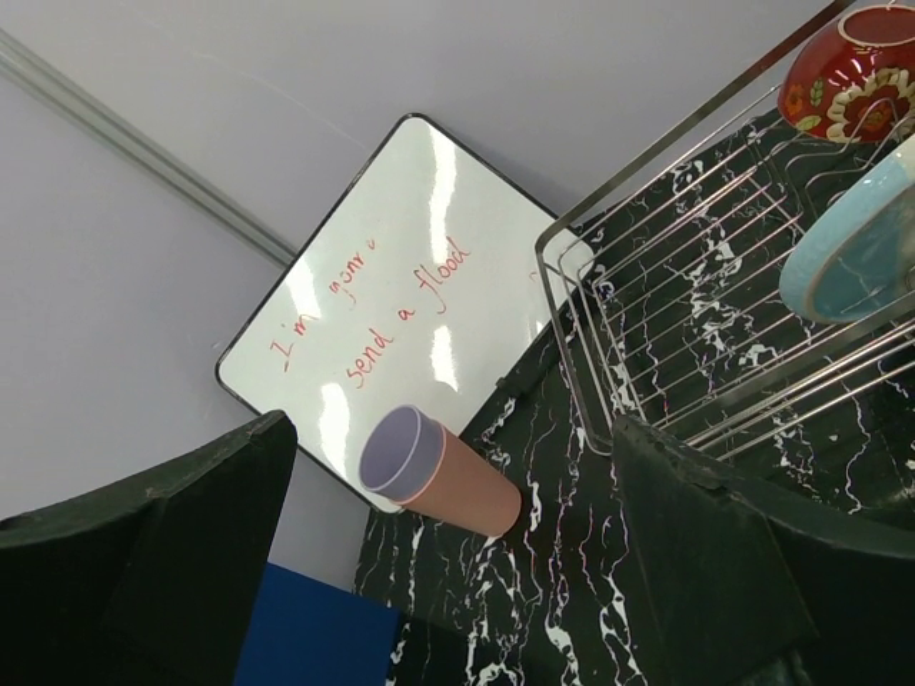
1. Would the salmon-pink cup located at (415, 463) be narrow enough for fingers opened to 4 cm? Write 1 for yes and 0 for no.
0
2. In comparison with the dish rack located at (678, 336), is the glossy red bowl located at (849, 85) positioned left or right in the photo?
right
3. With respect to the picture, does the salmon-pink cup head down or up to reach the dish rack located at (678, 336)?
up
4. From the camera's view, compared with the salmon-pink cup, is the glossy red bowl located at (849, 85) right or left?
right
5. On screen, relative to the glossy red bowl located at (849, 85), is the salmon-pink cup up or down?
down
